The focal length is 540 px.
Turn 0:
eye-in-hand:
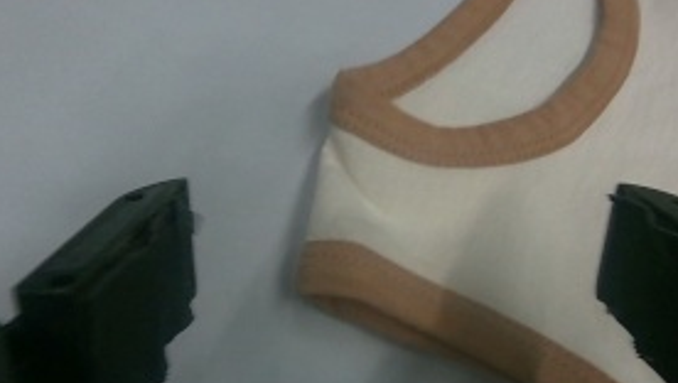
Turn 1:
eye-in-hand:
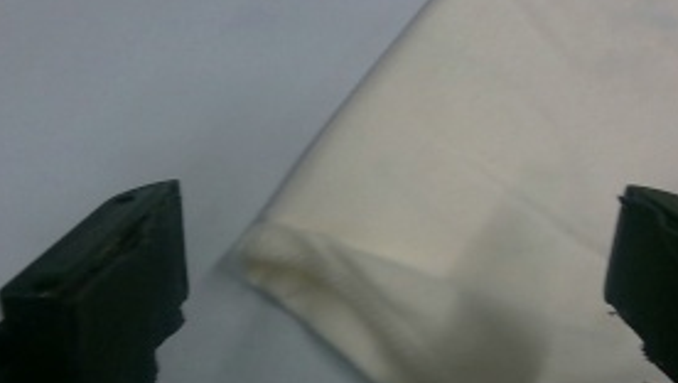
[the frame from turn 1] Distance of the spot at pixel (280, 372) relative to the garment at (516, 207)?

2.9 inches

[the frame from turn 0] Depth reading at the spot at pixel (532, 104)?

5.8 inches

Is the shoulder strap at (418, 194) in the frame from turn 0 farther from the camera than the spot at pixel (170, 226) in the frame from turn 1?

yep

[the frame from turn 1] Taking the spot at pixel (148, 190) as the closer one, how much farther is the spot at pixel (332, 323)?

1.3 inches

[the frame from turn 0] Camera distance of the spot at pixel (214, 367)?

4.5 inches

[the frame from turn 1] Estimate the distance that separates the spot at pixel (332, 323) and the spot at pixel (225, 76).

3.0 inches

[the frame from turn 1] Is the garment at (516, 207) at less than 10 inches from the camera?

yep

